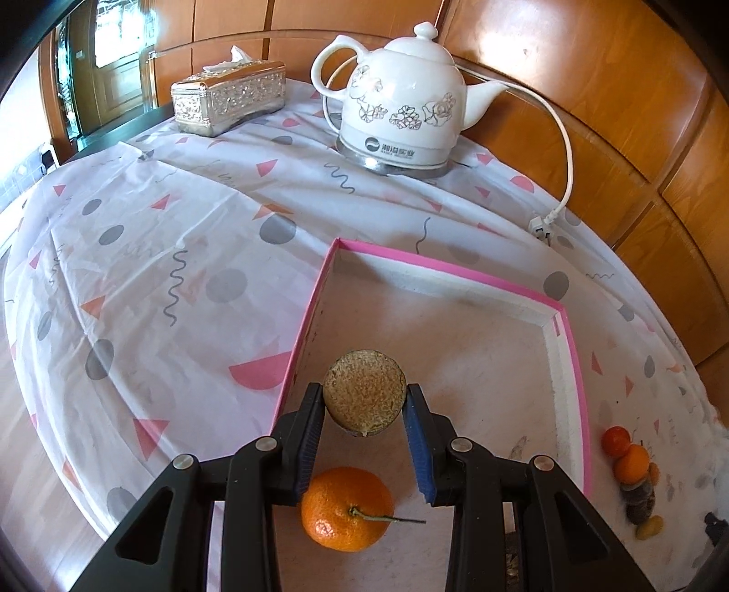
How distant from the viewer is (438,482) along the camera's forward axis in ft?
0.210

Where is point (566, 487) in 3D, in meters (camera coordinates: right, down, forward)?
(0.055, 0.046, 0.050)

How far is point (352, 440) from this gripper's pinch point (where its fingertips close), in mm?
30

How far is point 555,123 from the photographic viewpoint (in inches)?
9.70

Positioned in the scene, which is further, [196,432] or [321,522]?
[196,432]

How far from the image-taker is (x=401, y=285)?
0.640 ft

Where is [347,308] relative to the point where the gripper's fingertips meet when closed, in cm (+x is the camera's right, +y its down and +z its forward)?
(-0.9, -4.0, 4.9)

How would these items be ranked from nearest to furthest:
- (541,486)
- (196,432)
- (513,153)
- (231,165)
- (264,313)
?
(541,486) < (196,432) < (264,313) < (231,165) < (513,153)

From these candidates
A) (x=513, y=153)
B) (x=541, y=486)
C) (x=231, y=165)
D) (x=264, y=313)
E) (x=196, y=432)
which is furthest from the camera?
(x=513, y=153)

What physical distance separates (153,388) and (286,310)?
0.328 ft

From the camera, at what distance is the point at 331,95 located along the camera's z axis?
0.266m

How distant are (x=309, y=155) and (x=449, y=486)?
326mm

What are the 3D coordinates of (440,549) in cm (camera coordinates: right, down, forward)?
(4.2, 12.5, 10.8)

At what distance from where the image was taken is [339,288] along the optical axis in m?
0.186

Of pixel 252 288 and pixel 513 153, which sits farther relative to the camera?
pixel 513 153

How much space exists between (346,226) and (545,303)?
0.570 ft

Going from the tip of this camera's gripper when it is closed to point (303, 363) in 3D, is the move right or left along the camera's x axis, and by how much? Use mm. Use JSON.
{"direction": "left", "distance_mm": 32}

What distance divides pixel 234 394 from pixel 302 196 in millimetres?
180

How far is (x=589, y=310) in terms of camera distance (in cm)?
22.8

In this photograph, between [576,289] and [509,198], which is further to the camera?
[509,198]

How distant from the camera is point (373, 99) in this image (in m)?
0.229

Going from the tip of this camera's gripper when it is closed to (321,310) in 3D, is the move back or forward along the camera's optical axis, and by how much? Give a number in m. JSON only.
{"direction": "forward", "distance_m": 0.041}

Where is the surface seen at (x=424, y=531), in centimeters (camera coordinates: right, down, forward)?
(3.3, 11.3, 11.4)

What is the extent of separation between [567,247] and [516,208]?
9.0cm

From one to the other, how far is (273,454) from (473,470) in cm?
5.6

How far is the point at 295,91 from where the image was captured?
39.0cm

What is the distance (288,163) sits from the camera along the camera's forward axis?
0.264 metres
